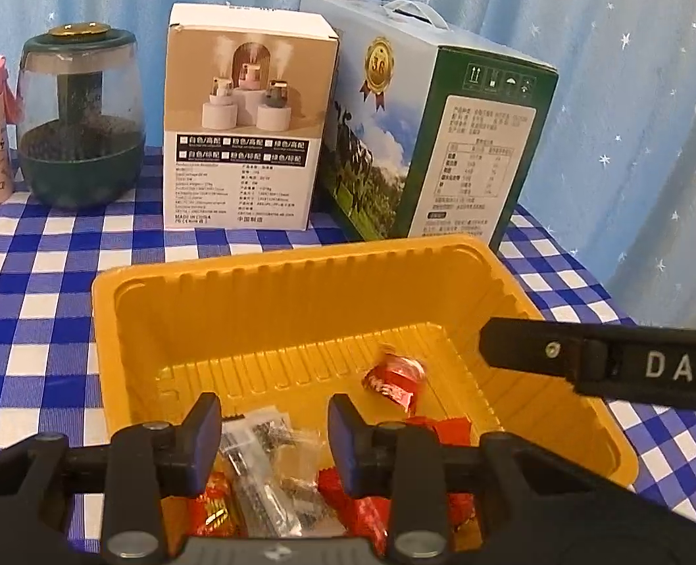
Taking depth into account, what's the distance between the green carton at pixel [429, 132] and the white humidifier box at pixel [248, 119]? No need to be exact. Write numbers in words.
one hundred forty-four millimetres
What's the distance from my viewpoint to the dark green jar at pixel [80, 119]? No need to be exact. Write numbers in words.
three hundred sixty millimetres
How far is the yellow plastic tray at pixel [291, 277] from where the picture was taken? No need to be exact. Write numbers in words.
two hundred ninety-nine millimetres
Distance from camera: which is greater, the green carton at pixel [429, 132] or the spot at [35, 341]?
the green carton at pixel [429, 132]
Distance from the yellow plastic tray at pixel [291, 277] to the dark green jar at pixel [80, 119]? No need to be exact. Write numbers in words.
two hundred forty-four millimetres
